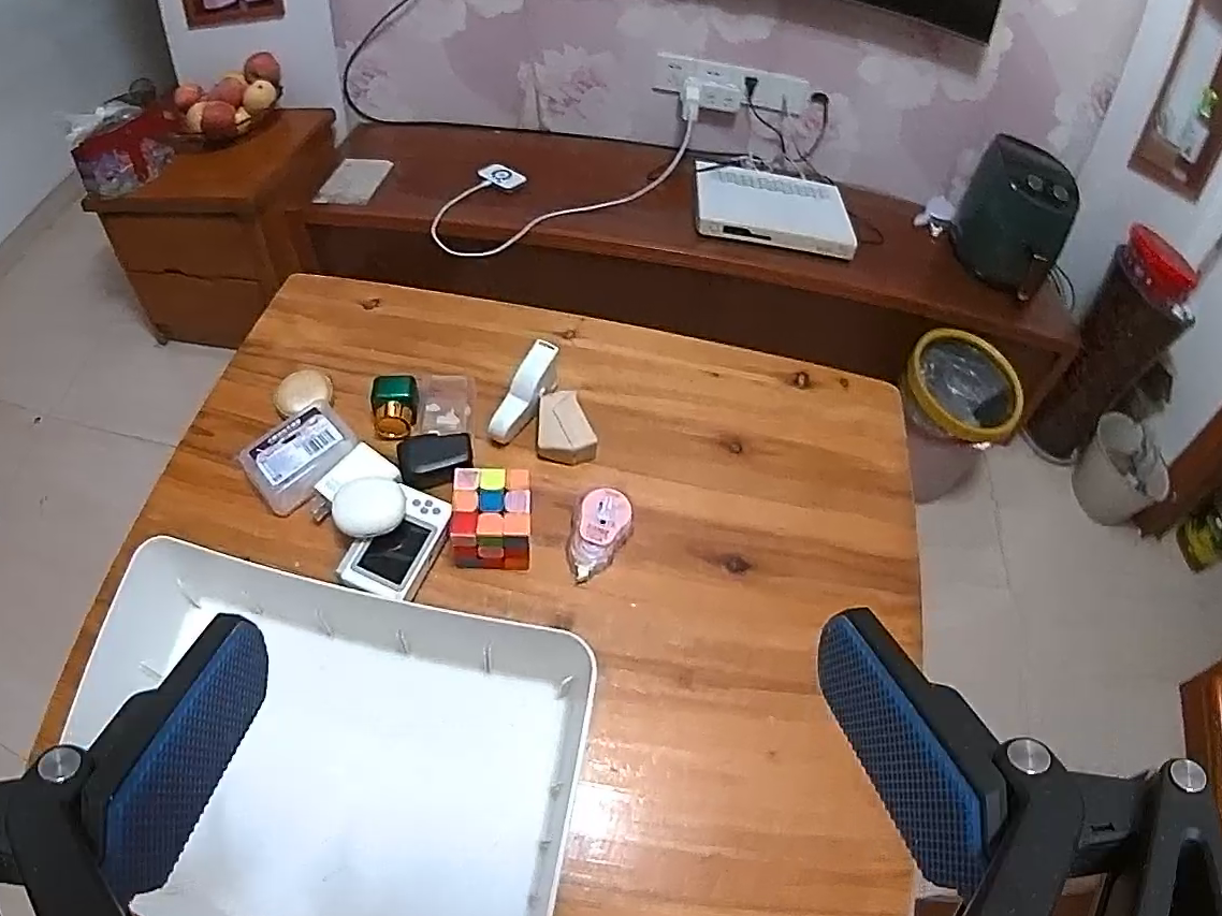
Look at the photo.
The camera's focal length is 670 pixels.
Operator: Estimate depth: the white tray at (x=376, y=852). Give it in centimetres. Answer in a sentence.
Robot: The estimated depth of the white tray at (x=376, y=852) from the camera is 34.1 cm.
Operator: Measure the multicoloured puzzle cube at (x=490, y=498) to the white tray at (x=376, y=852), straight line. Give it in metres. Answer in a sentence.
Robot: The estimated distance from the white tray at (x=376, y=852) to the multicoloured puzzle cube at (x=490, y=498) is 0.248 m.
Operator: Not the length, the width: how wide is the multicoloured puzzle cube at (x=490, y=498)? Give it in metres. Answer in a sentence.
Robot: From the image, the width of the multicoloured puzzle cube at (x=490, y=498) is estimated at 0.053 m.
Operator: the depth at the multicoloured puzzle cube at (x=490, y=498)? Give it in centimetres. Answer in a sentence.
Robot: In this image, the depth of the multicoloured puzzle cube at (x=490, y=498) is roughly 44.5 cm.
